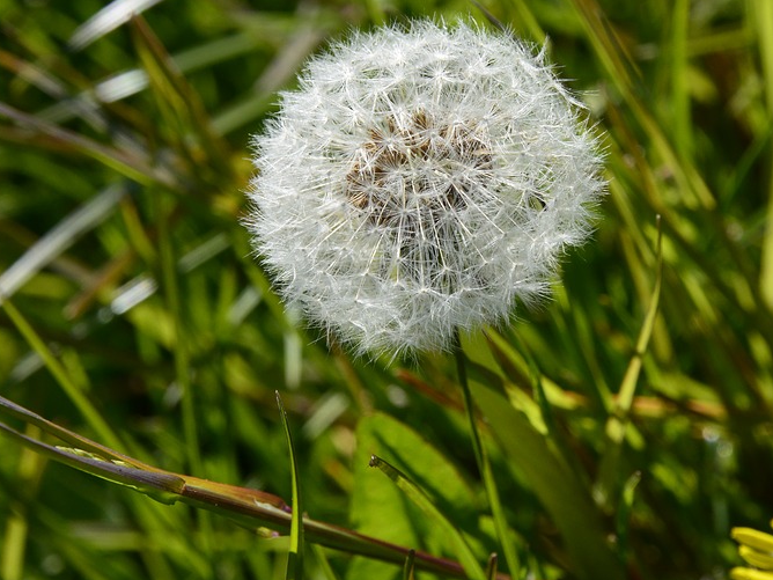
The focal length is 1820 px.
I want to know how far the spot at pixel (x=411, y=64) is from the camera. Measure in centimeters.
25.1

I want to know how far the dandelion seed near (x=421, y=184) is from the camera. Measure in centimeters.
24.0

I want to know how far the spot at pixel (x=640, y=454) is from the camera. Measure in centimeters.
28.7

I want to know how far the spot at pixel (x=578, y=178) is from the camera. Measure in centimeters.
24.0

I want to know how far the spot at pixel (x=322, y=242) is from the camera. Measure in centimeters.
23.9

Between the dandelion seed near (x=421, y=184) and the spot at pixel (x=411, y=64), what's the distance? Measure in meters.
0.021

